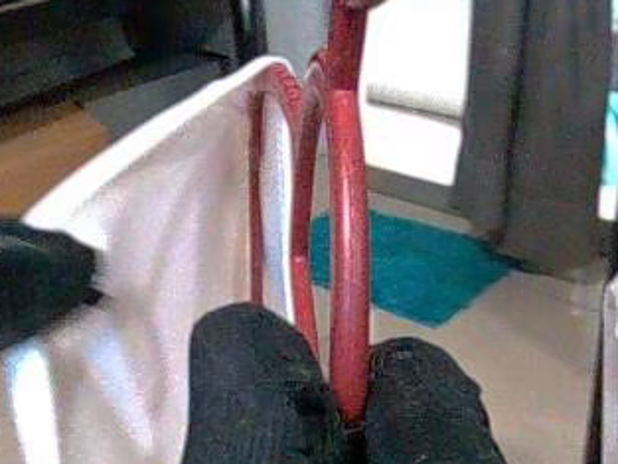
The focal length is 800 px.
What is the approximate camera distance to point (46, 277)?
171 millimetres

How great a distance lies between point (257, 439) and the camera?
0.222 ft

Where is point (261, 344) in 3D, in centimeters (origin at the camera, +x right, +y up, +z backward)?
(-0.5, -1.2, -8.3)

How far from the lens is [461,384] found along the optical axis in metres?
0.084

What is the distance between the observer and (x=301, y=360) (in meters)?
0.081

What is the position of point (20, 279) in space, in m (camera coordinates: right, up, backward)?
(-0.062, -0.010, -0.168)

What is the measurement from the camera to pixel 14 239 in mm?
167

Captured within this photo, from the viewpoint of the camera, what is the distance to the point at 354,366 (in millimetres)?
86

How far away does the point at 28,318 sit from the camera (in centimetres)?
17.2

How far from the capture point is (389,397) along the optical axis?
80mm

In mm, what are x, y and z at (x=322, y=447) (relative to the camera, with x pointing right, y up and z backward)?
(1, -19, -69)

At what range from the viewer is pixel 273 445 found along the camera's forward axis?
0.221 feet
